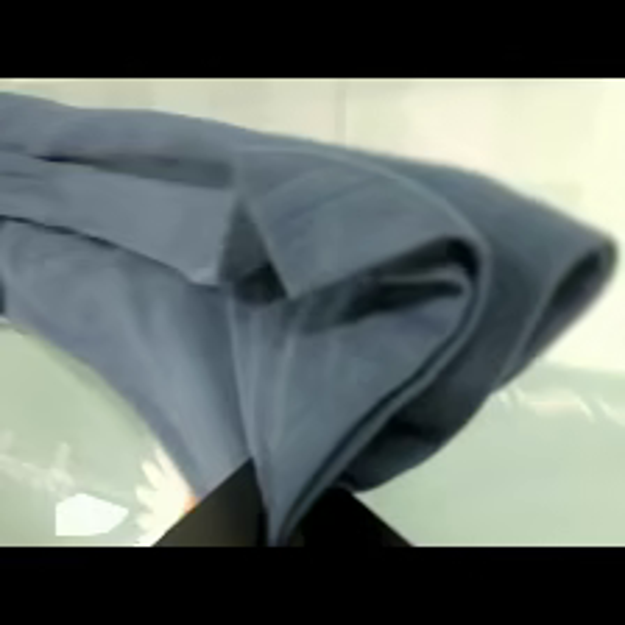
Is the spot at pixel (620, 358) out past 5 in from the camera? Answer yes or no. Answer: yes
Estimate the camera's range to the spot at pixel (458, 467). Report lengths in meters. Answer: About 0.326 m.
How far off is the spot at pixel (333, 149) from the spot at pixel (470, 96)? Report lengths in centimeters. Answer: Roughly 6.8 cm in a straight line.
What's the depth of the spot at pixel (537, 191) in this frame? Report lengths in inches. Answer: Somewhere near 11.0 in.
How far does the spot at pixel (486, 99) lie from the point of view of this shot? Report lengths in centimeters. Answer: I'd estimate 28.1 cm.
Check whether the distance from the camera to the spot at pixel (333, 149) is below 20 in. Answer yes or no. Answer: yes
